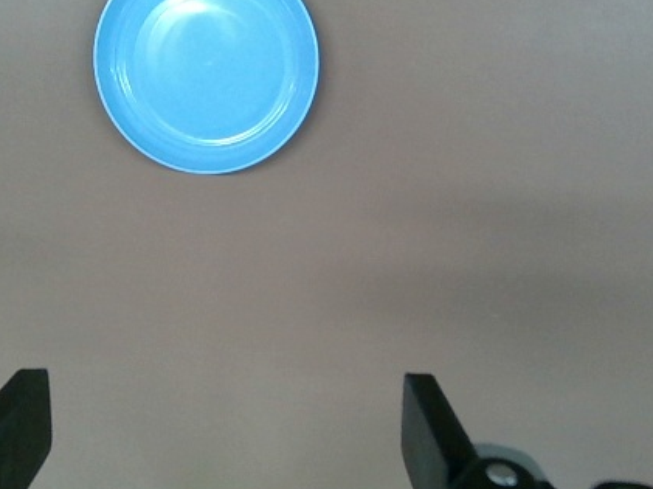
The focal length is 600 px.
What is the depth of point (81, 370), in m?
0.619
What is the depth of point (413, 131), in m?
0.562
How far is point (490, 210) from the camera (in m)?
0.575
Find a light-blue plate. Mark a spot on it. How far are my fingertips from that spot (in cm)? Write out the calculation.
Where the fingertips would meet: at (232, 385), depth ~ 16.4 cm
Light-blue plate: at (203, 55), depth ~ 54.4 cm
Ahead = object depth - fingertip depth = 54.4 - 16.4 = 38.0 cm
Right of the fingertips ~ -5.1 cm
Down from the fingertips ~ -16.1 cm
Straight-line distance = sqrt(ahead**2 + right**2 + down**2) = sqrt(38.0**2 + (-5.1)**2 + (-16.1)**2) = 41.6 cm
